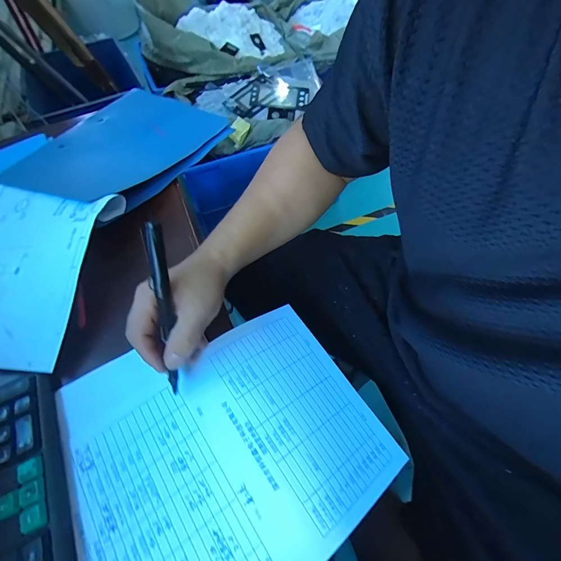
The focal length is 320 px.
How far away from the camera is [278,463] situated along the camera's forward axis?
11.39 inches

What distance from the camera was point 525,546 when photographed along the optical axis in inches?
12.26

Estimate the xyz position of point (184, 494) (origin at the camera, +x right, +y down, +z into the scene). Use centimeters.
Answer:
(-8.3, 18.5, 27.9)

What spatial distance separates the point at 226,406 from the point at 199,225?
2.893 ft

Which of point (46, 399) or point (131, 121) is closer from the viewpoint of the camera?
point (46, 399)

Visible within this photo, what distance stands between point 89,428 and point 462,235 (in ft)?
1.212

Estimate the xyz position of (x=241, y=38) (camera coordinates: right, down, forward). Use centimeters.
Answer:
(-15.1, -93.2, 124.8)

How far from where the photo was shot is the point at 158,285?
280mm

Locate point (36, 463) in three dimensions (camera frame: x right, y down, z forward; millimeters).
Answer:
(-215, 162, 286)

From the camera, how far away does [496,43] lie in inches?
6.95

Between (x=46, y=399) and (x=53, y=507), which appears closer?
(x=53, y=507)

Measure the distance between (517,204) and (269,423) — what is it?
0.262 metres

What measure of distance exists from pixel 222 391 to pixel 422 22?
0.329 m

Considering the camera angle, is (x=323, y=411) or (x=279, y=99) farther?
(x=279, y=99)

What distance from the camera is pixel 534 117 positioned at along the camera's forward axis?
0.164 metres

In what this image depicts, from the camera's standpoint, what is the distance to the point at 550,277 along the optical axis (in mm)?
208

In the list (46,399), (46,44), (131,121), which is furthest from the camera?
(46,44)

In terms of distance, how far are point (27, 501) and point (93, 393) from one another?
94mm

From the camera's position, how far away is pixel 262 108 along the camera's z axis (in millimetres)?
1060

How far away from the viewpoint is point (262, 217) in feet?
1.176

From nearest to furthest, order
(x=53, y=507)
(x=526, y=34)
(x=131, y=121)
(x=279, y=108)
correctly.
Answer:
(x=526, y=34) → (x=53, y=507) → (x=131, y=121) → (x=279, y=108)

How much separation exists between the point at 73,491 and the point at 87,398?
3.16 inches

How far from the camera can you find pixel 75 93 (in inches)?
51.55
